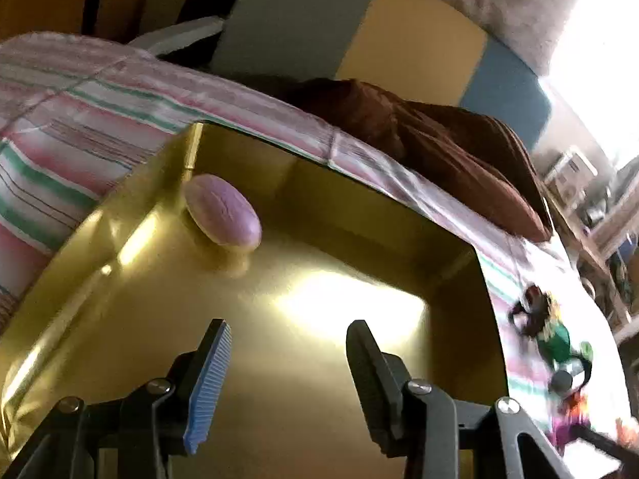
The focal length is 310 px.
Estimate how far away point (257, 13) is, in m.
0.75
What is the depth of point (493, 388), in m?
0.17
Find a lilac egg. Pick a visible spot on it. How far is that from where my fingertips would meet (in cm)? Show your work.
Where the fingertips would meet: pixel (287, 323), depth ~ 13.1 cm
Lilac egg: pixel (219, 210), depth ~ 21.1 cm
Forward = object depth - fingertip depth = 21.1 - 13.1 = 8.0 cm
Right of the fingertips ~ -4.7 cm
Down from the fingertips ~ -5.6 cm
Distance = sqrt(forward**2 + right**2 + down**2) = sqrt(8.0**2 + (-4.7)**2 + (-5.6)**2) = 10.8 cm
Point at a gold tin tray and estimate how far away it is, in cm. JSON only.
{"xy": [287, 470], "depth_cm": 14.0}
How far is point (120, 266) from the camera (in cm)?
18.3
